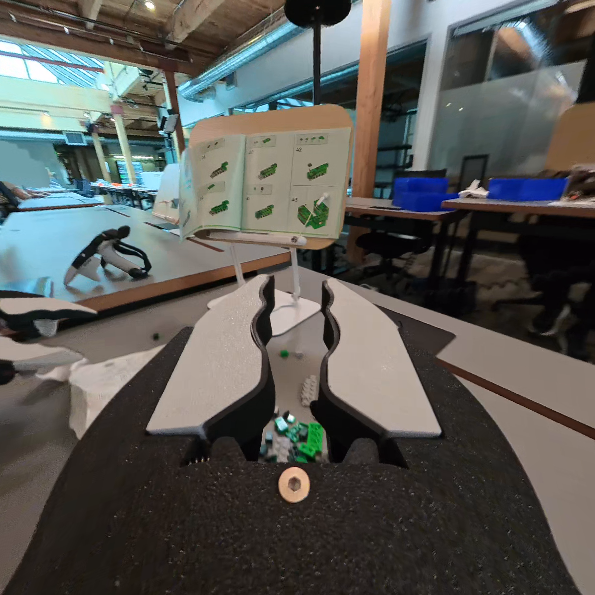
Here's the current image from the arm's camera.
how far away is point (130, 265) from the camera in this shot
0.64m

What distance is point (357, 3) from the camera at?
3.60m

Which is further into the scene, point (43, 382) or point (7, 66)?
point (7, 66)

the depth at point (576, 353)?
1.49m

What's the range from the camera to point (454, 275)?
2.79m

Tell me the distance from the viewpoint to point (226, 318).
0.10m

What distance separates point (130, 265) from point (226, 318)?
0.67m

